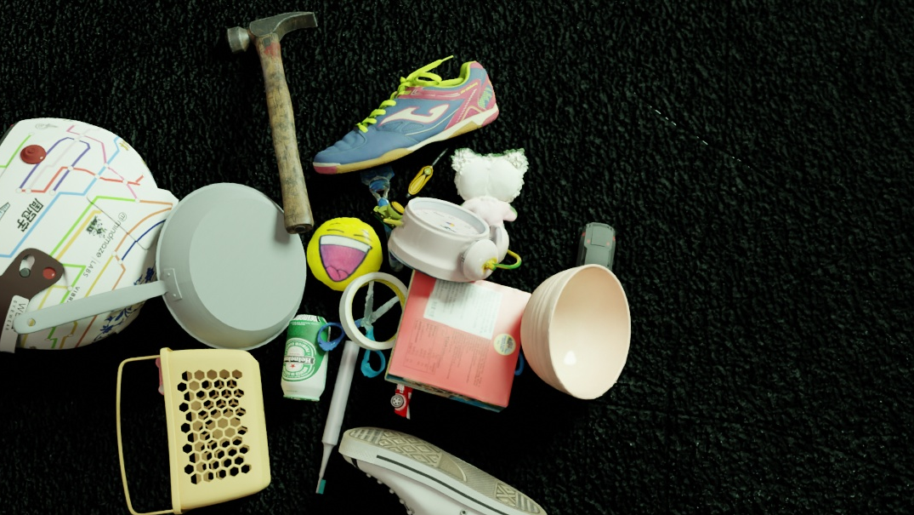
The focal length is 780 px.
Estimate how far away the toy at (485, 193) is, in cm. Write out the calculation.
Edge pixels: (490, 153), (491, 226)
Real size across the line of sight: about 9.0 cm
Size in the image = sqrt((491 - 490)^2 + (226 - 153)^2) = 73 px
Distance from the camera = focal length * real size / size in the image = 780 * 9.0 / 73 = 96.2 cm
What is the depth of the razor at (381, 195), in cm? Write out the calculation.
Edge pixels: (368, 168), (402, 268)
Real size across the line of sight: about 13.4 cm
Size in the image = sqrt((402 - 368)^2 + (268 - 168)^2) = 106 px
Distance from the camera = focal length * real size / size in the image = 780 * 13.4 / 106 = 98.6 cm
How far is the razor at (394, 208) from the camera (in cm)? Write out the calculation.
Edge pixels: (374, 207), (445, 154)
Real size across the line of sight: about 11.3 cm
Size in the image = sqrt((445 - 374)^2 + (207 - 154)^2) = 89 px
Distance from the camera = focal length * real size / size in the image = 780 * 11.3 / 89 = 99.0 cm
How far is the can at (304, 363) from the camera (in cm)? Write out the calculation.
Edge pixels: (311, 314), (300, 400)
Real size across the line of sight: about 10.5 cm
Size in the image = sqrt((311 - 300)^2 + (400 - 314)^2) = 87 px
Distance from the camera = focal length * real size / size in the image = 780 * 10.5 / 87 = 94.1 cm
